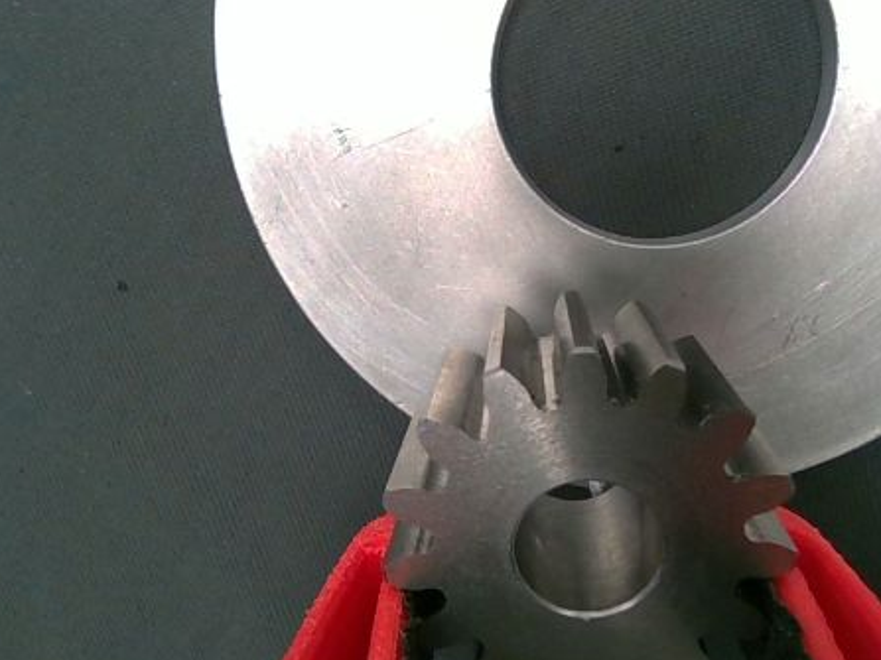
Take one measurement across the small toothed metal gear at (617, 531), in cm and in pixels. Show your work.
Real span ~ 3.8 cm
Edge pixels: (429, 404), (739, 614)
Span in the image = sqrt((739 - 429)**2 + (614 - 404)**2) = 374 px
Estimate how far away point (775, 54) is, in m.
0.119
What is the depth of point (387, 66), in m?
0.119
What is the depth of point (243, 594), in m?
0.156
